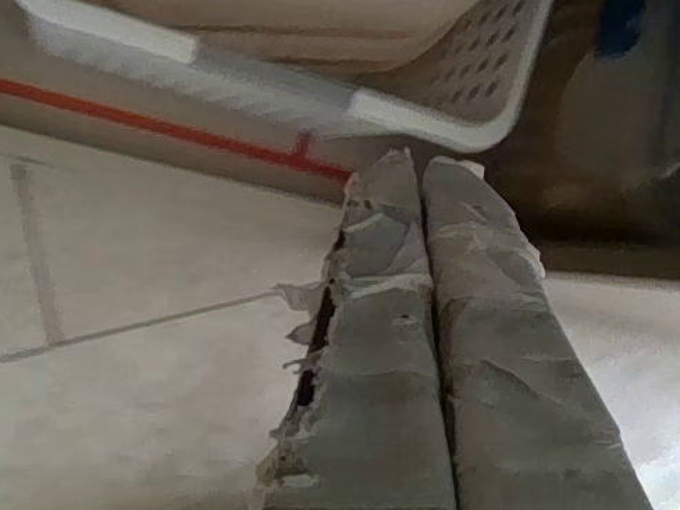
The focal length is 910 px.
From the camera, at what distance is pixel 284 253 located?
0.712m

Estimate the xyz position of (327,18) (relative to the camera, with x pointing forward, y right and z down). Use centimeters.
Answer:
(45.3, -0.7, -11.8)

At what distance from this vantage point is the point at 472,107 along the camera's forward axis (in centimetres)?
48.7

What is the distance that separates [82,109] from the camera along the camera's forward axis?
57.1 cm

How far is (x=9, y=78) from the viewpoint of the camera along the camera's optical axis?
1.831 ft

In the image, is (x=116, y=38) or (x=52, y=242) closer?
(x=116, y=38)

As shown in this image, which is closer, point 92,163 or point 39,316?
point 92,163

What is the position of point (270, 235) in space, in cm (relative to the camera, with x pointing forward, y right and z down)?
(70.7, -5.5, -1.5)

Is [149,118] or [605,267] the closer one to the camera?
[605,267]

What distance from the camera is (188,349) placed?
26.96 inches

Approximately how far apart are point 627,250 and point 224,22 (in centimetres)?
21.9

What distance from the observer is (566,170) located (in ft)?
1.813

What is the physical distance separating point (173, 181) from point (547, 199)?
0.239 meters

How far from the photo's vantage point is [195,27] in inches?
17.49

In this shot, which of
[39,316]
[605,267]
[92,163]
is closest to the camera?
[605,267]

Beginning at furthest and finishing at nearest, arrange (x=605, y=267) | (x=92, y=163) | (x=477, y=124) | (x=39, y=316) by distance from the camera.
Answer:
1. (x=39, y=316)
2. (x=92, y=163)
3. (x=477, y=124)
4. (x=605, y=267)

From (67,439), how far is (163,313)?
0.113 metres

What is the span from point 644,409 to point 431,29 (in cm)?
49.8

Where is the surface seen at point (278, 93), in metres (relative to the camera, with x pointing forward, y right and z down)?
(0.442, -0.030, -0.078)

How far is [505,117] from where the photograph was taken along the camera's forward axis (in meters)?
0.458

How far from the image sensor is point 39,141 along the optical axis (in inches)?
20.89

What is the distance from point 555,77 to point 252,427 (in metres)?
0.352

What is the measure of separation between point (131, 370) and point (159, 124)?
7.58 inches
